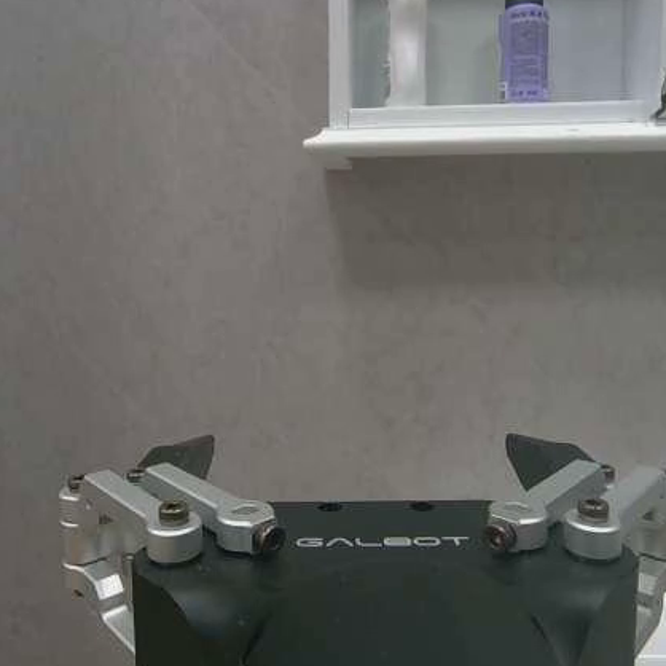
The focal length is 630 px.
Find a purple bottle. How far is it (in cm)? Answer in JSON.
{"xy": [526, 16], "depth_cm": 55.6}
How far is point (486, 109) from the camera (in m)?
0.530
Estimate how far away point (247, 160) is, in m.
0.666
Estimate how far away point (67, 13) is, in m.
0.676
